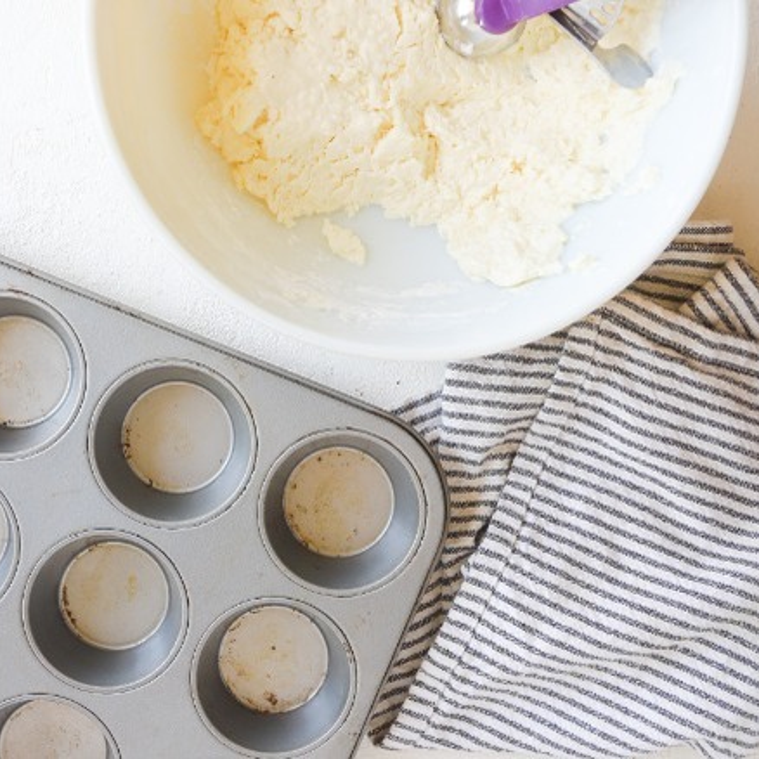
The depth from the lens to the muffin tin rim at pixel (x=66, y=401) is 68.5 centimetres.
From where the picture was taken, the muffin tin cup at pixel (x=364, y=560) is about 68.8 centimetres away.
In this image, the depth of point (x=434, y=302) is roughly 61.5 centimetres.
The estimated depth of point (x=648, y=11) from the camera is 58.5 centimetres.
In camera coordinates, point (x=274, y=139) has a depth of 60.0 centimetres.
